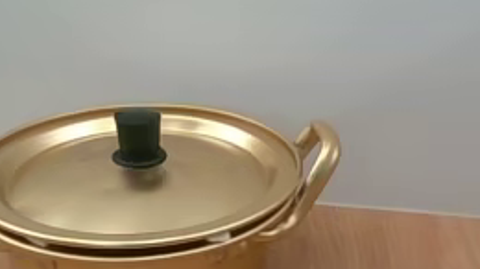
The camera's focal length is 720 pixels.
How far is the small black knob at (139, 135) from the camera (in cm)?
35.4
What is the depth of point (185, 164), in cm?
37.2
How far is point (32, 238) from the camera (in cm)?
30.4
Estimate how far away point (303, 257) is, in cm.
44.3
